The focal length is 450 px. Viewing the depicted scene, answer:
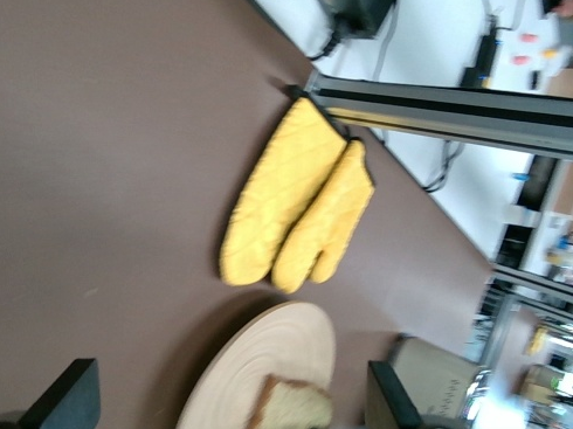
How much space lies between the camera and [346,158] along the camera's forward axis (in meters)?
0.608

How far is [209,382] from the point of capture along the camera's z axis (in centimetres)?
51.8

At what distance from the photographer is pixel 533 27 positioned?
122.4 cm

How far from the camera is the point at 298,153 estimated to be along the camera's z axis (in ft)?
1.774

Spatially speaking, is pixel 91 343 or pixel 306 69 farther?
pixel 306 69

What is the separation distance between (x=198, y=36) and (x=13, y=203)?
0.216 metres

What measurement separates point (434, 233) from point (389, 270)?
8.06 inches

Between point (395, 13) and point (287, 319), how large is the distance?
1.524ft

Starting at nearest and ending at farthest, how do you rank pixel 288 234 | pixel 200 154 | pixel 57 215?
pixel 57 215
pixel 200 154
pixel 288 234

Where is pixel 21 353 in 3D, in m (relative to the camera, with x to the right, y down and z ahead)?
(-0.216, 0.114, 0.355)

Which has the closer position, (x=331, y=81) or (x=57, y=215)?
(x=57, y=215)

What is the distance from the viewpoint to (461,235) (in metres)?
1.196

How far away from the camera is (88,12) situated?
33.0cm

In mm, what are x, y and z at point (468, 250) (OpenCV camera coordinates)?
(507, 101, 1293)

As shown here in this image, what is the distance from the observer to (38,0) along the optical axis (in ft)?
0.988

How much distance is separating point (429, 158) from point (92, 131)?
702 millimetres

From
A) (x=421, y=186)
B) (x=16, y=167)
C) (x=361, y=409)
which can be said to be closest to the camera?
(x=16, y=167)

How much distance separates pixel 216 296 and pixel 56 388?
0.403m

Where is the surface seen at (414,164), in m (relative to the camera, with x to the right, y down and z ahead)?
(0.237, -0.094, 0.858)

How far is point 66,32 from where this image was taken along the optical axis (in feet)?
1.052

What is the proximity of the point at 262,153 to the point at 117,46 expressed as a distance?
0.209 meters

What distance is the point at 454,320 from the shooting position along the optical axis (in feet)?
4.456

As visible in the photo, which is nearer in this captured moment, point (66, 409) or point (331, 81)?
point (66, 409)
